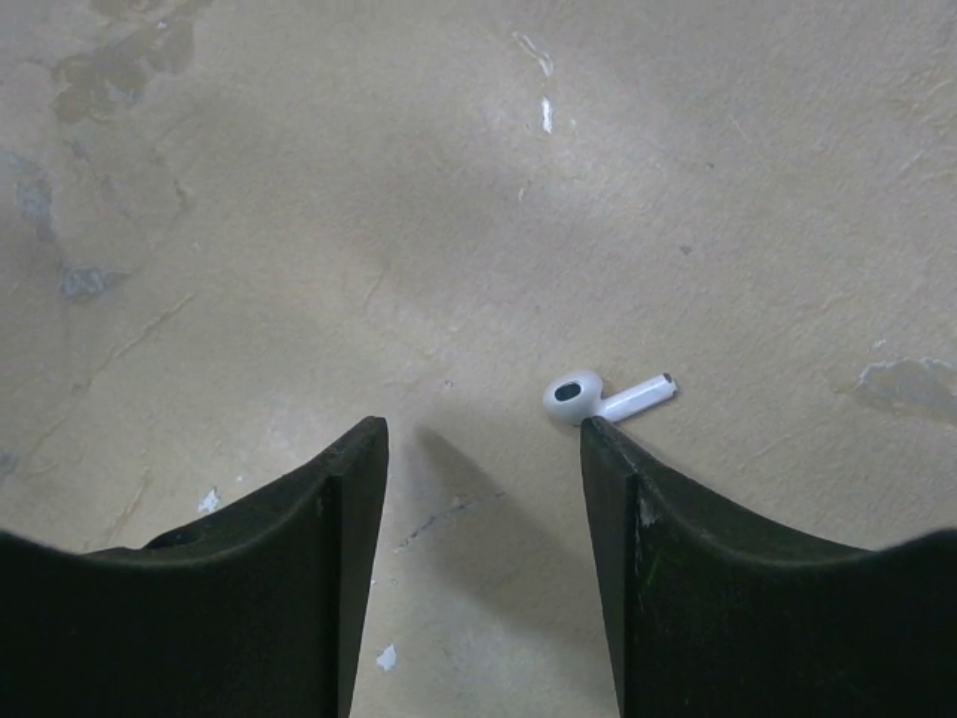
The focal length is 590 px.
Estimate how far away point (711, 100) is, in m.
0.15
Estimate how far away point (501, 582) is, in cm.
15.7
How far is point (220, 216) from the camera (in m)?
0.18
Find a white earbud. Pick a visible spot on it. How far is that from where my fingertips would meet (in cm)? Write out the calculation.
Where the fingertips would meet: pixel (483, 429), depth ≈ 15.0 cm
White earbud: pixel (573, 400), depth ≈ 15.3 cm
Forward = object depth − fingertip depth = 15.3 − 15.0 = 0.3 cm
Right of the fingertips ≈ 2.3 cm
Down from the fingertips ≈ -0.7 cm
Total distance = √(forward² + right² + down²) = √(0.3² + 2.3² + (-0.7)²) = 2.4 cm
